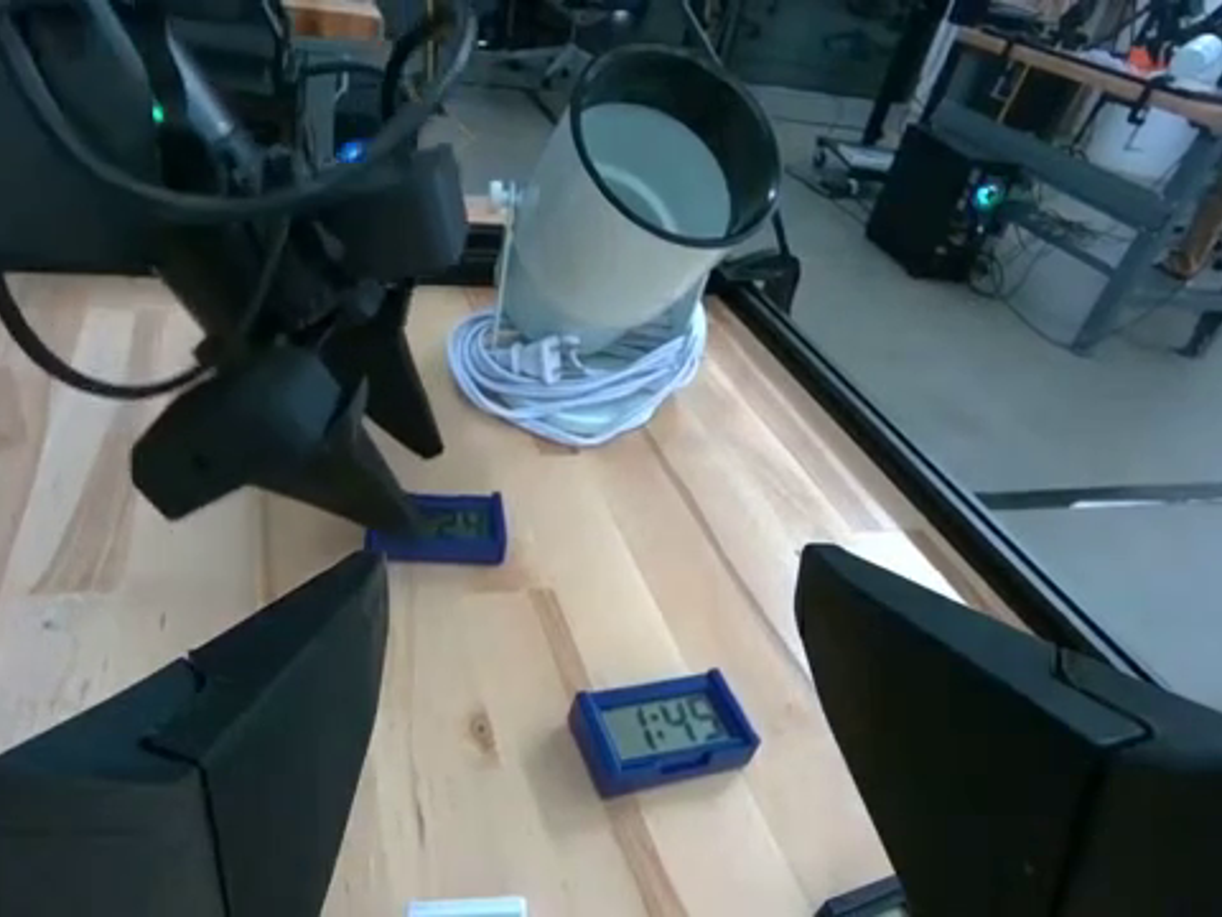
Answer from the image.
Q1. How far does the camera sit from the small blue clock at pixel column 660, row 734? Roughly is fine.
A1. ~30cm

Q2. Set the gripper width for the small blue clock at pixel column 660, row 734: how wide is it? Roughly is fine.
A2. ~4cm

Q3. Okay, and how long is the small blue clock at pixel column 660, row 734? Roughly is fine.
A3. ~6cm

